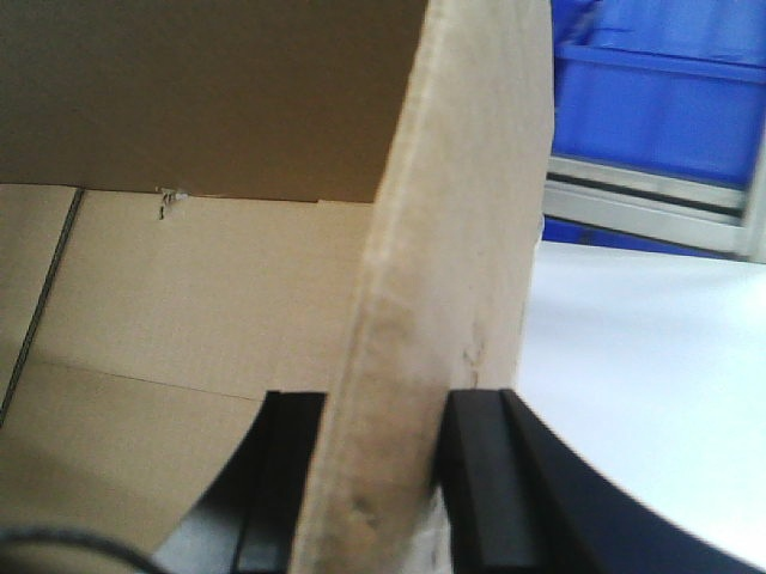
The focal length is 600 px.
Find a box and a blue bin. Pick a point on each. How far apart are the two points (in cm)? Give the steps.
Box: at (415, 284), depth ≈ 8.2 cm
Blue bin: at (663, 114), depth ≈ 77.3 cm
Difference in the image plane ≈ 40.1 cm
Depth difference = 77.3 − 8.2 = 69.1 cm
Total distance = √(difference in the image plane² + depth difference²) = √(40.1² + 69.1²) = 79.9 cm
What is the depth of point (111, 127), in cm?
33.5
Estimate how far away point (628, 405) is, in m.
0.601
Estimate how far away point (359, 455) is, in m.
0.073
